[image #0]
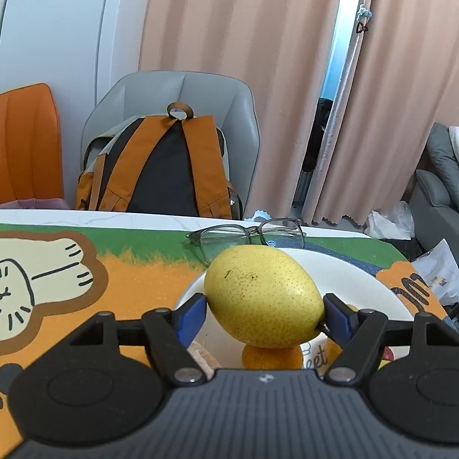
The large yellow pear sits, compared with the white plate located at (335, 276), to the left in the photo.
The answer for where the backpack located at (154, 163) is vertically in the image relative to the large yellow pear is up.
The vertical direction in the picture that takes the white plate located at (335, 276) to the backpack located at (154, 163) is up.
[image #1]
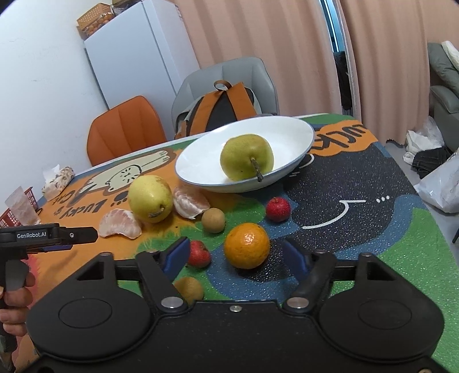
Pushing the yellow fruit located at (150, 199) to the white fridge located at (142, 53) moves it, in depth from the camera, farther
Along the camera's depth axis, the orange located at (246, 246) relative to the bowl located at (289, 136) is closer.
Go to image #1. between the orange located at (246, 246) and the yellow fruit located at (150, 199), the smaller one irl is the orange.
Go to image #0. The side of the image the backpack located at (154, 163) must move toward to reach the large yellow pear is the right.
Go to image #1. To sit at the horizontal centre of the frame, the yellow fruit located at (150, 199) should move right.
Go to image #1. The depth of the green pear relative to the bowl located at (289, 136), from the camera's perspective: closer.
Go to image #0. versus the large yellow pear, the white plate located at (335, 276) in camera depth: farther
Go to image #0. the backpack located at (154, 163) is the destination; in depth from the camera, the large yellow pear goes farther
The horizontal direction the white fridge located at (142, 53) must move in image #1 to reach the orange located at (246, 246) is right.
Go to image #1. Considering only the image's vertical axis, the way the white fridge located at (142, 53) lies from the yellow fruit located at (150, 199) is up.
